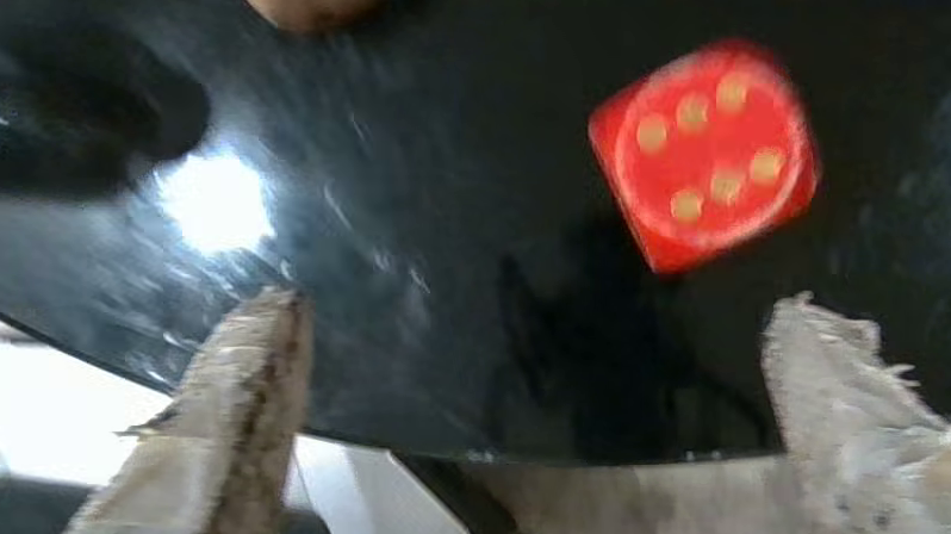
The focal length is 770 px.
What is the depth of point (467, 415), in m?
0.277
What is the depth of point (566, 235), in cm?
26.3
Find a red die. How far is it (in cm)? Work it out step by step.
Pixel: (704, 150)
Edges: (615, 198), (803, 107)
Size in pixels = sqrt((803 - 615)^2 + (198 - 107)^2) = 209 px
Physical size ≈ 5.4 cm
Depth = focal length * physical size / size in pixels = 770 * 5.4 / 209 = 19.9 cm
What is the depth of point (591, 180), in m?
0.259
